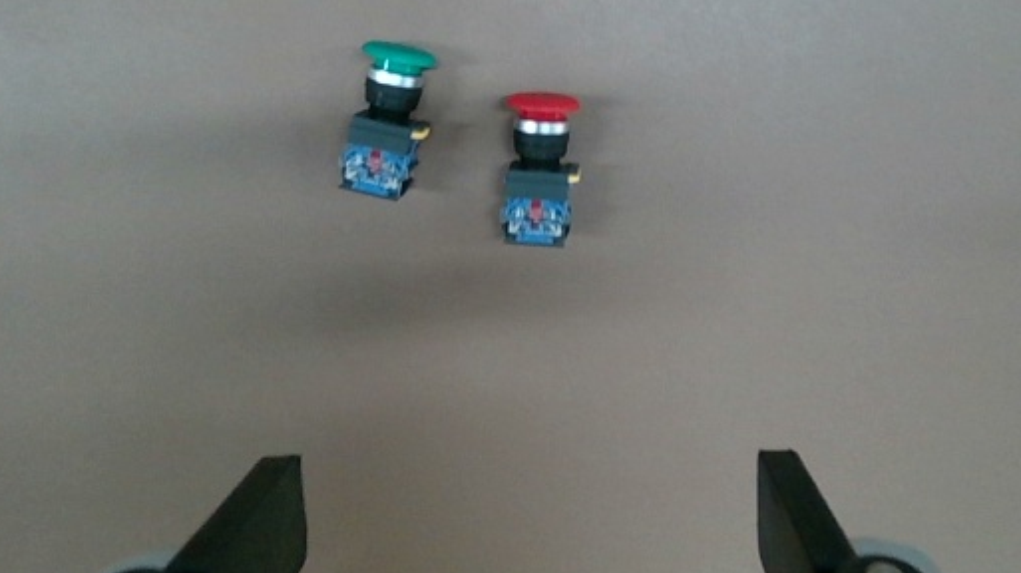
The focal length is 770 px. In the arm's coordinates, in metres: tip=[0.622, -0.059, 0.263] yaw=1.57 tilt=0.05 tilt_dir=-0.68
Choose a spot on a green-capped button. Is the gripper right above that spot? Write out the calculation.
Green-capped button: at (399, 58)
Spot straight below the gripper: (571, 228)
Error right in the picture ≈ -0.084 m
Error up in the picture ≈ 0.089 m
Picture right, in the arm's axes = (cos(yaw), sin(yaw)) = (cos(1.57), sin(1.57)) = (0.001, 1.000)
Picture up, in the arm's axes = (-sin(yaw), cos(yaw)) = (-1.000, 0.001)
Move = error right × picture right + error up × picture up = -0.084 × (0.001, 1.000) + 0.089 × (-1.000, 0.001) = (-0.089, -0.084) m
Target = tip + move = (0.622, -0.059) + (-0.089, -0.084) = (0.533, -0.143) m
Distance to move = √((-0.089)² + (-0.084)²) = 0.122 m
Lined up (within 0.02 m)? 0.122 ≥ 0.02, so no
